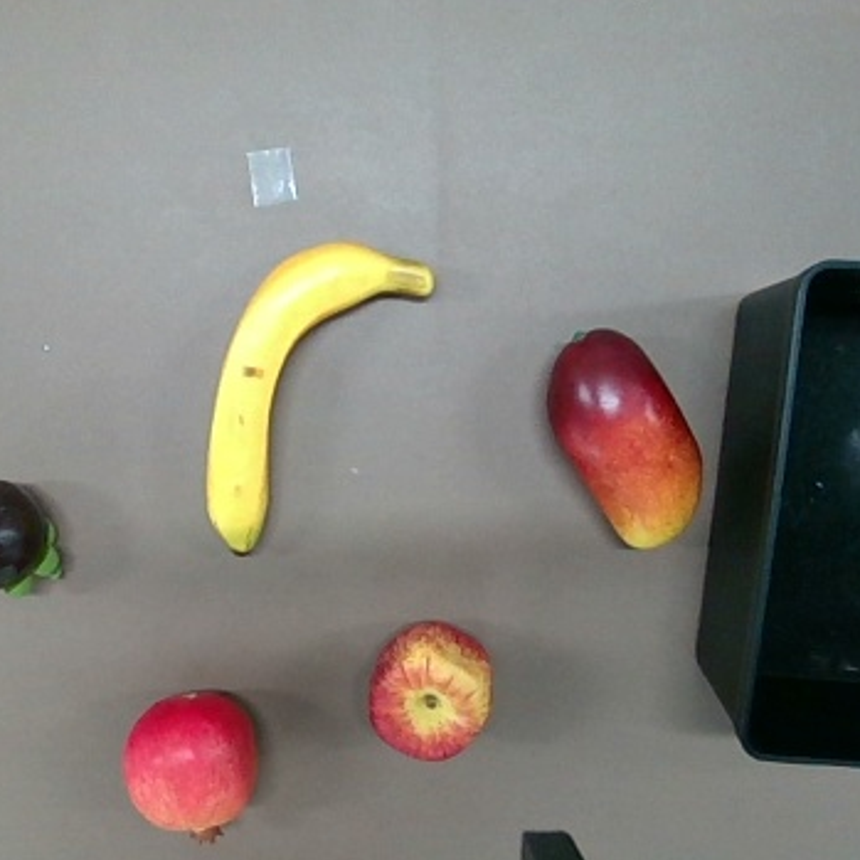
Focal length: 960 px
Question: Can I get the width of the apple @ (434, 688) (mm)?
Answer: 64 millimetres

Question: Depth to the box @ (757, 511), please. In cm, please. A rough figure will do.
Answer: 47 centimetres

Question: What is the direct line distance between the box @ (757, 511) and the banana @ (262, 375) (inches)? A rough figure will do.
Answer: 10 inches

